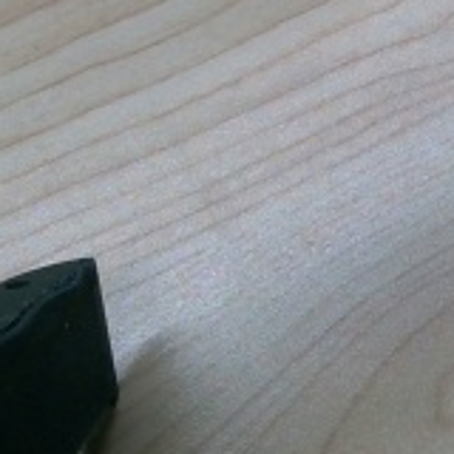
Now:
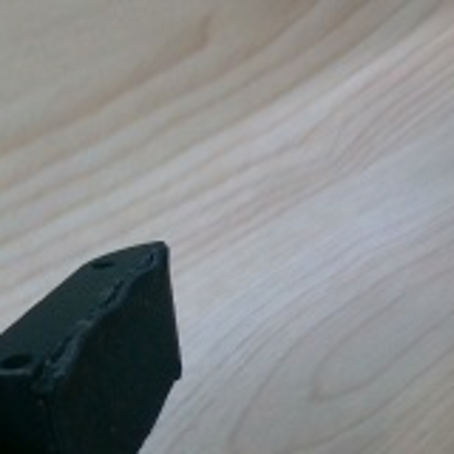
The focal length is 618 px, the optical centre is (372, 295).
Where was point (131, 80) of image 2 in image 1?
out of view
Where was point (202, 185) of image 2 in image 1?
[292, 81]
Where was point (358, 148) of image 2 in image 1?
out of view
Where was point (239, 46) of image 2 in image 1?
out of view
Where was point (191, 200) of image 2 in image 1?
[275, 101]
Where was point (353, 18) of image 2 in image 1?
out of view
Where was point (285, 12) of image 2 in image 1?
out of view
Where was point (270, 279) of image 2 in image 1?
[382, 230]
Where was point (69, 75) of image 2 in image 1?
out of view
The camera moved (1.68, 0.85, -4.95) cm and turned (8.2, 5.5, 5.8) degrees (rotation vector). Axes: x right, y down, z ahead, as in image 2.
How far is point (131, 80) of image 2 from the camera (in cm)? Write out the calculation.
Match in image 1: out of view, so can't triangulate
Depth ≈ 19.1 cm
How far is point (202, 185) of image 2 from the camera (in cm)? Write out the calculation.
Match in image 1: (292, 81)
Lens distortion: small
Without the rotation = (292, 81) rotated by (-8.2, -5.5, -5.8) degrees = (218, 185)
Shift in x = 218 − 202 = 16 px
Pixels from centre = 218 − 372 = -154 px
Depth = (focal length × move right − pixels from centre × move ahead) / shift = (618 × 1.68 − (-154) × (-4.95)) / 16 = (1038.24 − 762.3) / 16 = 275.94 / 16 = 17.2 cm
